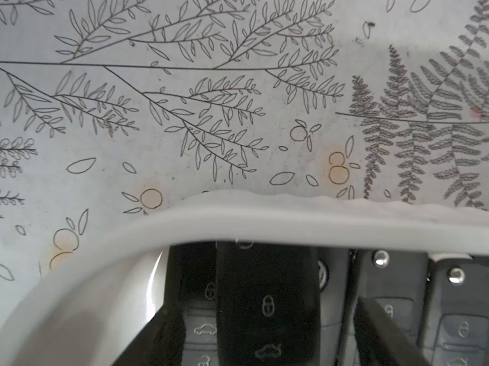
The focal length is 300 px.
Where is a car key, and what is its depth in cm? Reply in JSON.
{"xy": [266, 285], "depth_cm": 9.1}
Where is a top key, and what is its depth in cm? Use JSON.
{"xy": [266, 313], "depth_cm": 9.1}
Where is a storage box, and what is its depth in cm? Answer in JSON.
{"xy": [339, 228], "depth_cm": 6.0}
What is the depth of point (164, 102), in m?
0.119
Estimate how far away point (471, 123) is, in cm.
13.3
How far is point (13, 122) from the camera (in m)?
0.115
